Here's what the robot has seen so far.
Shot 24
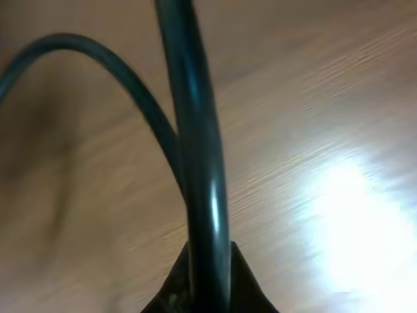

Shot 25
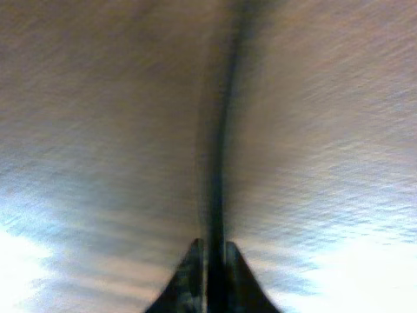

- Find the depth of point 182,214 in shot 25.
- roughly 104 millimetres
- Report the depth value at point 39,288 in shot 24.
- roughly 206 millimetres
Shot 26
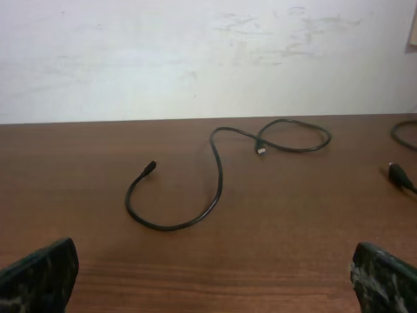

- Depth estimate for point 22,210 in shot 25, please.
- roughly 113 millimetres
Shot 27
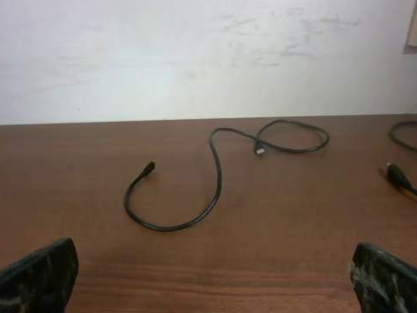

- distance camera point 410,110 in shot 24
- roughly 218 millimetres
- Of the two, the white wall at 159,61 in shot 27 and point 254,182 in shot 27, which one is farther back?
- the white wall at 159,61 in shot 27
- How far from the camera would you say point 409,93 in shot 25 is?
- roughly 86 millimetres
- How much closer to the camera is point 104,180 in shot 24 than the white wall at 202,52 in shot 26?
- 357 millimetres
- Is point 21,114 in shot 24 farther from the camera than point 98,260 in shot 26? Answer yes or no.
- no
